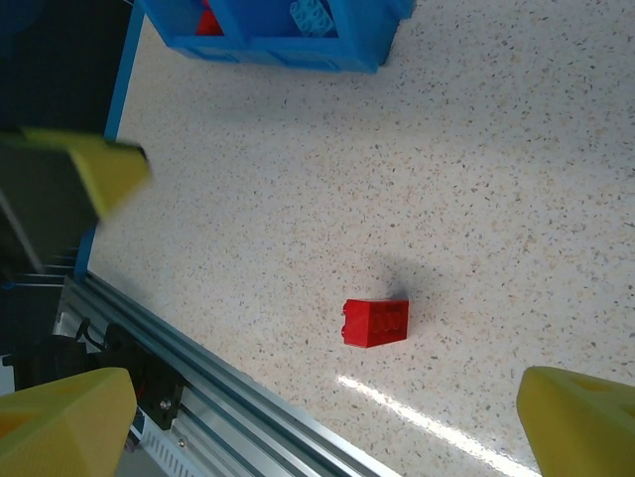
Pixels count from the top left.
Horizontal alignment with the lego requires moving which way, left or right?
right

Would the lego remain out ahead of the end effector after it moves 30 centimetres forward? Write 1 for yes and 0 for no.
0

